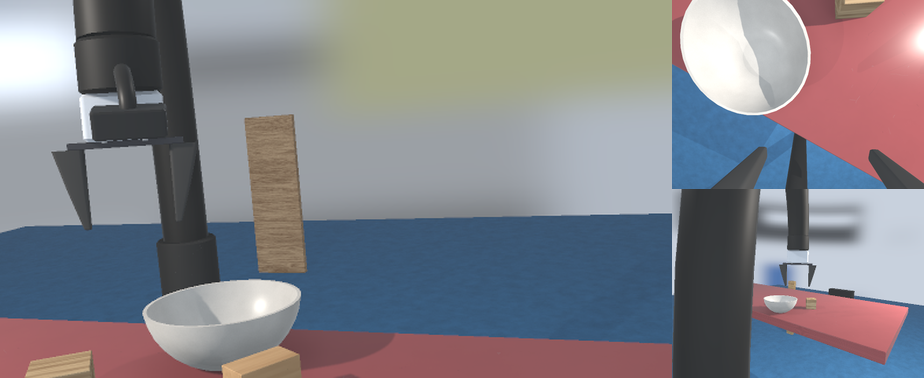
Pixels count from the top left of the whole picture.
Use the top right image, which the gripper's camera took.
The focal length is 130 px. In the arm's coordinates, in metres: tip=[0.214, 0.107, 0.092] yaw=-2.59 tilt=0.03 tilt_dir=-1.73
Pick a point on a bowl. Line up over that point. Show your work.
Bowl: at (746, 53)
Going straight down, the gripper lands at: (810, 107)
Error right in the picture ≈ -0.091 m
Error up in the picture ≈ 0.076 m
Picture right, in the arm's axes = (cos(yaw), sin(yaw)) = (cos(-2.59), sin(-2.59)) = (-0.852, -0.524)
Picture up, in the arm's axes = (-sin(yaw), cos(yaw)) = (0.524, -0.852)
Move = error right * picture right + error up * picture up = -0.091 * (-0.852, -0.524) + 0.076 * (0.524, -0.852) = (0.117, -0.017) m
New position = tip + move = (0.214, 0.107) + (0.117, -0.017) = (0.331, 0.090) m
Length of the move = sqrt(0.117^2 + (-0.017)^2) = 0.118 m
Lined up already (within 0.02 m)? 0.118 >= 0.02, so no
